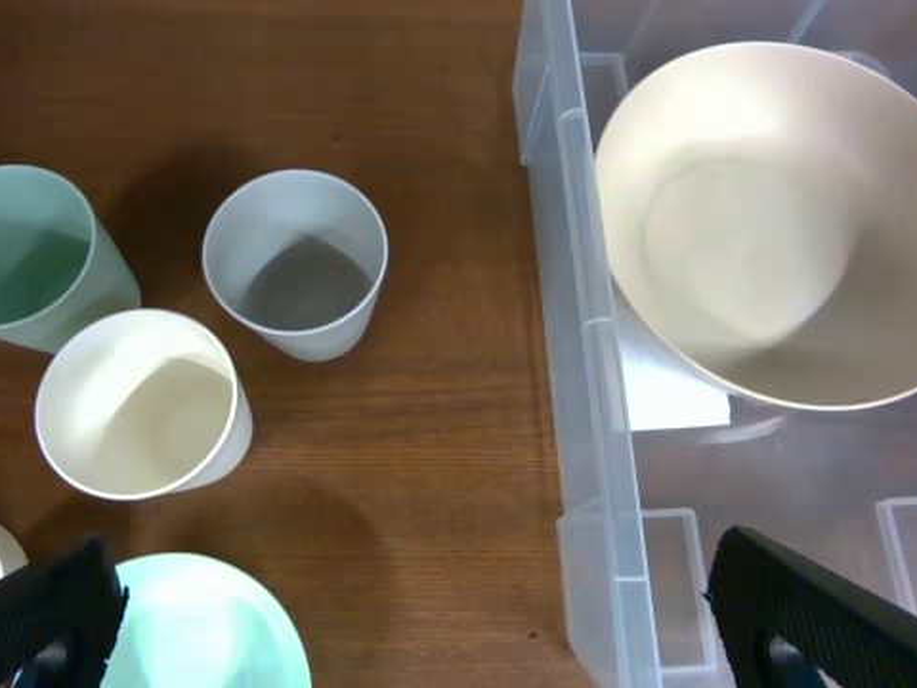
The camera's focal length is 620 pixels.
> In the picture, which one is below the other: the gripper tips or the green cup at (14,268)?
the gripper tips
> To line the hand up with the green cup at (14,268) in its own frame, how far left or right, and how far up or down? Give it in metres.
0.205 m to the left / 0.029 m down
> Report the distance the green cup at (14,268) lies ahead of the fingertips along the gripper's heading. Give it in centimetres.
22.4 cm
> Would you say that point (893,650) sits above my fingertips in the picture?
no
